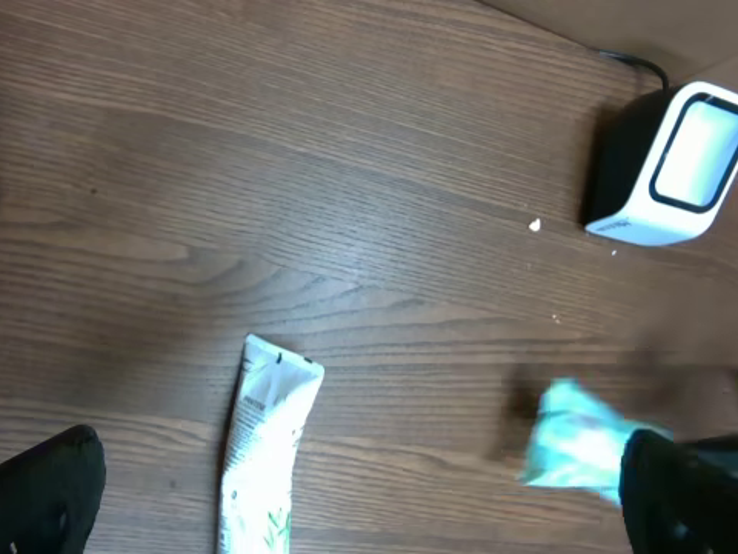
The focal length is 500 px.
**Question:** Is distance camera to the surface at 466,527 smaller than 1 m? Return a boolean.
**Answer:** true

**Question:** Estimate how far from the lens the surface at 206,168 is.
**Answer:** I'd say 358 mm.

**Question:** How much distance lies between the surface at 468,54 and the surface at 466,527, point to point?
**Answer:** Roughly 401 mm.

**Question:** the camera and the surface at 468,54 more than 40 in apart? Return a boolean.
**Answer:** false

